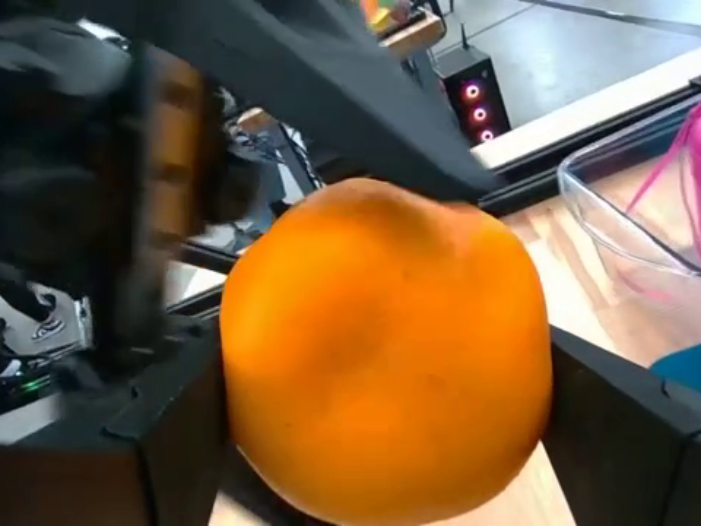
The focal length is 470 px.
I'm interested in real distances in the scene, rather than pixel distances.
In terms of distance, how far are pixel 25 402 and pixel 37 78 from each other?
718 mm

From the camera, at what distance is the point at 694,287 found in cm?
22.5

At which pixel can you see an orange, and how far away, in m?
(386, 351), 0.087 m

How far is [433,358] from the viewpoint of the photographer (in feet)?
0.282

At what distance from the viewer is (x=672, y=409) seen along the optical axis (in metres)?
0.066

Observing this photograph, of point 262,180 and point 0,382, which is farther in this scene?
point 0,382

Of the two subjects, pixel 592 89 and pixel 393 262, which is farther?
pixel 592 89

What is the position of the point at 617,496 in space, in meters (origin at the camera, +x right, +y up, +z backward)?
(0.042, -0.037, -0.075)

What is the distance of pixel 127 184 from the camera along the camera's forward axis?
11.3 centimetres

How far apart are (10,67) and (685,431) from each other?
130 millimetres

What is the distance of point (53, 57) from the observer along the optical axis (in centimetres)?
10.0

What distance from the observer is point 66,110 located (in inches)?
4.04

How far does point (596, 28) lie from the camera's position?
10.420ft

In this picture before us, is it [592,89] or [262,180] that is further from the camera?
[592,89]

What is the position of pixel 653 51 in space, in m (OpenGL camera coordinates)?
(1.594, 1.110, -2.512)

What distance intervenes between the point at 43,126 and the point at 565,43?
376.5cm

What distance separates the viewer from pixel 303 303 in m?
0.086
